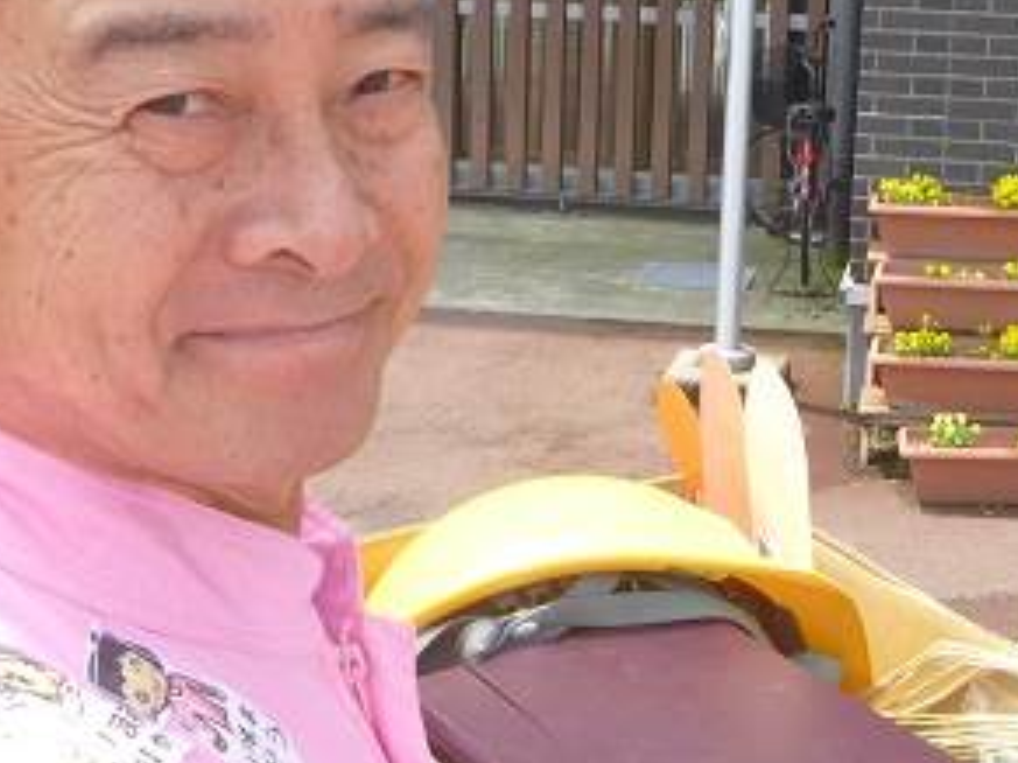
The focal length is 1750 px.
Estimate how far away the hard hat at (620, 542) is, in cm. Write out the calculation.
Edges: (366, 551), (860, 612)
Physical span ~ 27.6 cm
Span in pixels = sqrt((860 - 366)**2 + (612 - 551)**2) = 498 px
Distance = focal length * physical span / span in pixels = 1750 * 27.6 / 498 = 97.0 cm
